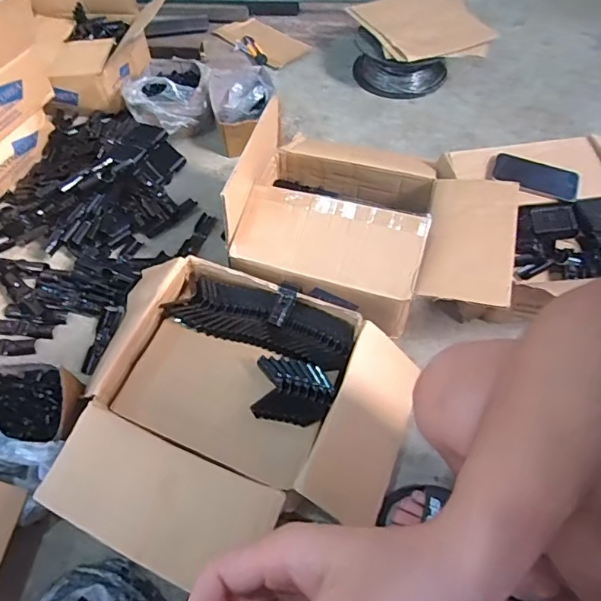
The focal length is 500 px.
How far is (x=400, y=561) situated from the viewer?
9.79 inches

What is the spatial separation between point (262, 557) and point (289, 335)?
0.525m

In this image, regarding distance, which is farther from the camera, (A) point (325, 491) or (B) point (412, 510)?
(B) point (412, 510)

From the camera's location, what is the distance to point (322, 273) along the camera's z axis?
80.6cm

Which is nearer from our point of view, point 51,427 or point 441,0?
point 51,427

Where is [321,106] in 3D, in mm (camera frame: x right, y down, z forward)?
(47, -492, 1212)

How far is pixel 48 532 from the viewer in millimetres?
739

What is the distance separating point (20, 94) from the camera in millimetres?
990

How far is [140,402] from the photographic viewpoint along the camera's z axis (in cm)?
75.7

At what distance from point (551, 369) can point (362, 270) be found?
0.467 m

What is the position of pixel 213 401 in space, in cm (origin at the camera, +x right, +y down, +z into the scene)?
(-13.8, 14.8, 76.3)

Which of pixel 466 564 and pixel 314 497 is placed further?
pixel 314 497

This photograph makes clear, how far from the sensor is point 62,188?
97.5 cm

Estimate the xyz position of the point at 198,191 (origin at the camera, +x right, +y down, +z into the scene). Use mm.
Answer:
(-231, -244, 1058)

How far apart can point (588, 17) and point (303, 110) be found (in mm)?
900

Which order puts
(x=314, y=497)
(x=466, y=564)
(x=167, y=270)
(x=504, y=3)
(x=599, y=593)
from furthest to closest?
(x=504, y=3)
(x=167, y=270)
(x=314, y=497)
(x=599, y=593)
(x=466, y=564)

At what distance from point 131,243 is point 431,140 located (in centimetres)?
71.9

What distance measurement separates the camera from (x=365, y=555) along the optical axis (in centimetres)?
24.9

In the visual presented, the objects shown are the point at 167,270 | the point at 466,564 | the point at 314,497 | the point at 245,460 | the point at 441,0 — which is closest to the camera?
the point at 466,564

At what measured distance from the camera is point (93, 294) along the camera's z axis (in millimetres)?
912

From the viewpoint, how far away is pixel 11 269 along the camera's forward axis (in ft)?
3.135

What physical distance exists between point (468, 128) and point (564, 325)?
957mm

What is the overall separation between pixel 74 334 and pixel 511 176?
2.796 feet
